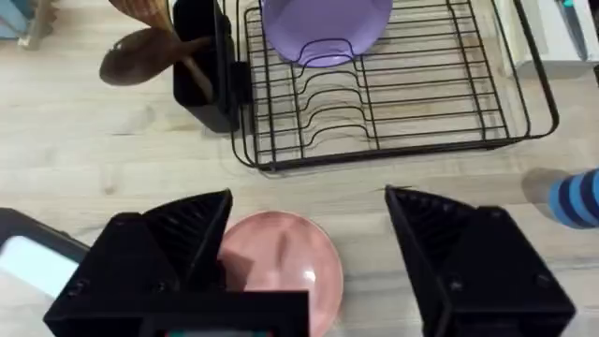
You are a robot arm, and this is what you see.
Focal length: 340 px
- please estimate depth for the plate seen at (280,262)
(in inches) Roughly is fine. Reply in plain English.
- 18 inches, roughly.
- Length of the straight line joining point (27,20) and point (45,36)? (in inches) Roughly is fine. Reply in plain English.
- Around 1 inch.
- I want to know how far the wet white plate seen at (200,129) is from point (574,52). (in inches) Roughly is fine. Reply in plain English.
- The camera can't see the wet white plate from here.
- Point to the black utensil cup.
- (202,65)
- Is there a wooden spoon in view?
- yes
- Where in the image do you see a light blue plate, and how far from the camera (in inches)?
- I can't tell, because I don't see any light blue plate.
